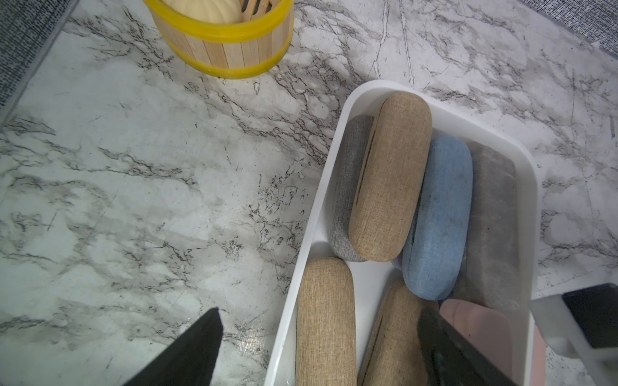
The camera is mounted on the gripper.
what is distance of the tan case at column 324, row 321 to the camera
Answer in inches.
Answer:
8.1 inches
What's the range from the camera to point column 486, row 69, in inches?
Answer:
13.5 inches
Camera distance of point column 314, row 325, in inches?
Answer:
8.0 inches
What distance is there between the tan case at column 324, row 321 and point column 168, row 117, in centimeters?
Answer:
26.2 centimeters
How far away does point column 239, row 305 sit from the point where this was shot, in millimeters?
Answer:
231 millimeters
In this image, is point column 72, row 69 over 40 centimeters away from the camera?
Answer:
no
